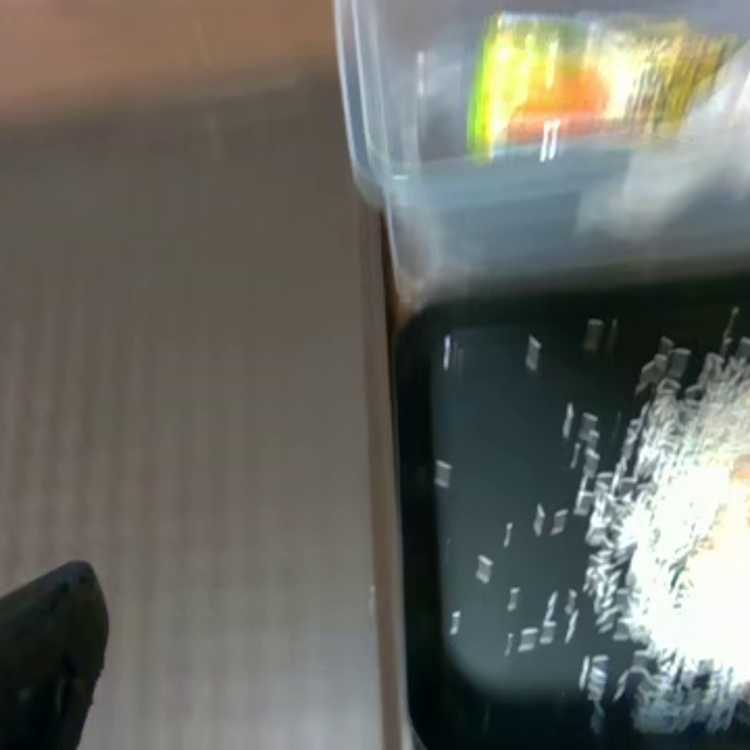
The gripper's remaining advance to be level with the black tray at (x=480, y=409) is 20.0 cm.
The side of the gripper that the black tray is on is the right.
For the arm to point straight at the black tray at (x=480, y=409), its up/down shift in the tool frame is 7.2 cm down.
